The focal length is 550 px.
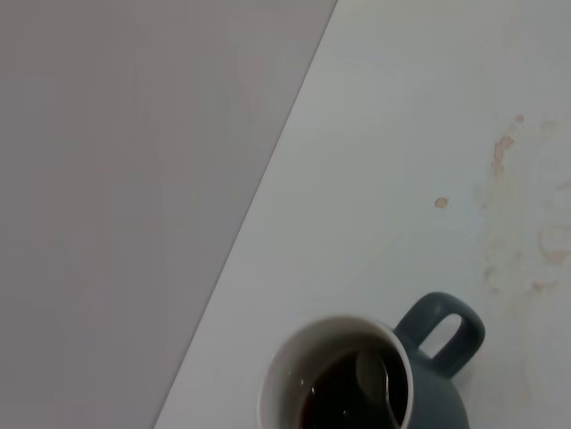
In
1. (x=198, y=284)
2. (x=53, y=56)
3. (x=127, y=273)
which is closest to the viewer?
(x=53, y=56)

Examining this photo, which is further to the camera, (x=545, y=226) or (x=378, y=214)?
(x=378, y=214)

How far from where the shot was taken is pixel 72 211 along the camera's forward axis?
1.094 feet

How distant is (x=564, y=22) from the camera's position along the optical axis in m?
0.423

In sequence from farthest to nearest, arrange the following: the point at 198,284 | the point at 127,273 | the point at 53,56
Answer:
the point at 198,284 → the point at 127,273 → the point at 53,56

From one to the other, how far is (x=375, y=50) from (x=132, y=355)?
0.339m

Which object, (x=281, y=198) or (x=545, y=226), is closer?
(x=545, y=226)

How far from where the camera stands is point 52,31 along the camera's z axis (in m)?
0.314

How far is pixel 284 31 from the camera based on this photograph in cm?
50.9

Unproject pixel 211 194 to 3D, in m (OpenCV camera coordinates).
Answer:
(-0.059, -0.016, 0.440)

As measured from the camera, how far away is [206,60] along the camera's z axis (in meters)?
0.423

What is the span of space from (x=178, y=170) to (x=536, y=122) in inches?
9.96

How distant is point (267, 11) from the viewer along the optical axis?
19.06 inches

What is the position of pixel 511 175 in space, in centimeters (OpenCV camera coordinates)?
(15.0, -2.6, 37.2)

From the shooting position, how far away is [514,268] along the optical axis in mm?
336

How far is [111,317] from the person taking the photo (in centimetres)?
36.5

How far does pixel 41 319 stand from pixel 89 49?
0.162 m

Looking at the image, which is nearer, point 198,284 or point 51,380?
point 51,380

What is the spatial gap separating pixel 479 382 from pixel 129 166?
0.825 ft

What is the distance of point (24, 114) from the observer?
0.304 meters

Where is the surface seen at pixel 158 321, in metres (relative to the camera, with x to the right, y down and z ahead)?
(-0.092, 0.077, 0.401)

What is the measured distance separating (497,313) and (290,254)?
0.160 meters

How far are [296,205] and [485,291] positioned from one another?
0.171m
